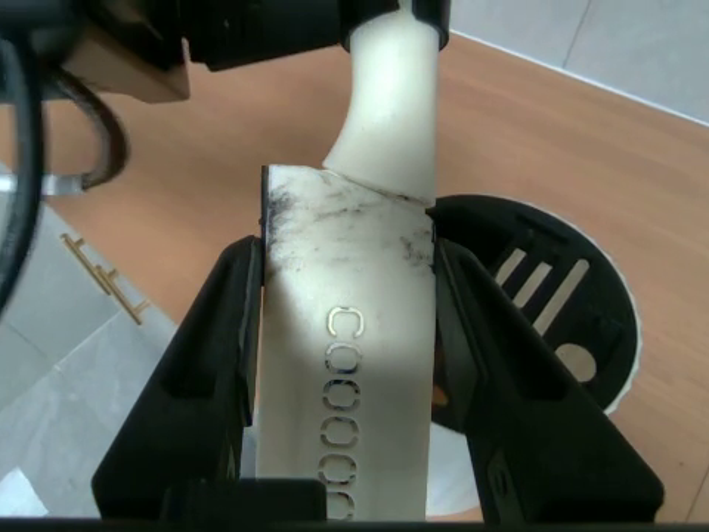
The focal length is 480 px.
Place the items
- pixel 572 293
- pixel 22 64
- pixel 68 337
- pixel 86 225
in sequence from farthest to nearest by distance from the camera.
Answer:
pixel 68 337
pixel 86 225
pixel 572 293
pixel 22 64

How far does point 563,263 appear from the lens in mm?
284

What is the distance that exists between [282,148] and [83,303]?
0.901m

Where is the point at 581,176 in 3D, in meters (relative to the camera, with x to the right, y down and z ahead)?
(0.270, -0.108, 0.601)

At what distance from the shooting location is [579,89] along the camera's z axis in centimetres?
68.1

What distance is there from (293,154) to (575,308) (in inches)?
17.14

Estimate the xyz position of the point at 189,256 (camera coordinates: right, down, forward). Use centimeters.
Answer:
(-18.7, -1.1, 52.7)

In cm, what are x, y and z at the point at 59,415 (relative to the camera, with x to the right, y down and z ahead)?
(-80.9, 41.3, 124.0)

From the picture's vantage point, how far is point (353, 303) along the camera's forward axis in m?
0.132

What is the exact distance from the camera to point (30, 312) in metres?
1.102

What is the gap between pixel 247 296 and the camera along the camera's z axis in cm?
11.2

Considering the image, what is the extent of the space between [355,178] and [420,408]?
2.64 inches

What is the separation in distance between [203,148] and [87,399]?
98.5 cm

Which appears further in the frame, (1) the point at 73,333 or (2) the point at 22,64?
(1) the point at 73,333

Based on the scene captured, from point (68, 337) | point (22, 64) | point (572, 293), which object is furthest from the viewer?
point (68, 337)

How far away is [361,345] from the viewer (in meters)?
0.131

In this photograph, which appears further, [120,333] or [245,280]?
[120,333]

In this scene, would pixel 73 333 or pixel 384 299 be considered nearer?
pixel 384 299

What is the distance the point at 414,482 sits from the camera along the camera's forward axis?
134 millimetres

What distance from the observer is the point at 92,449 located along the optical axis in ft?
3.883

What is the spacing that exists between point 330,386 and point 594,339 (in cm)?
18.7

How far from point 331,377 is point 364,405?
12 millimetres

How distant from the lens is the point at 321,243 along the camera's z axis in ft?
0.439
